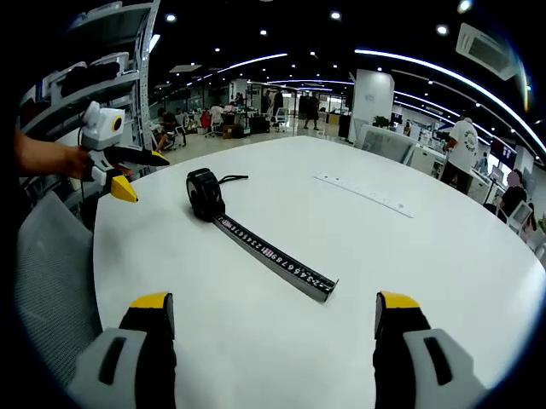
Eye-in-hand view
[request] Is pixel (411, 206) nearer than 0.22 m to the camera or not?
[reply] nope
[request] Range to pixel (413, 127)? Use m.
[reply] about 3.71 m
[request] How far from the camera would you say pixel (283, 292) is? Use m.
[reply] about 0.20 m
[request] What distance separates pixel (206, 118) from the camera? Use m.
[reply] about 4.63 m
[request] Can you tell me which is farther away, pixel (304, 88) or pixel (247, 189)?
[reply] pixel (304, 88)
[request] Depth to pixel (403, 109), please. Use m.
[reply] about 4.40 m
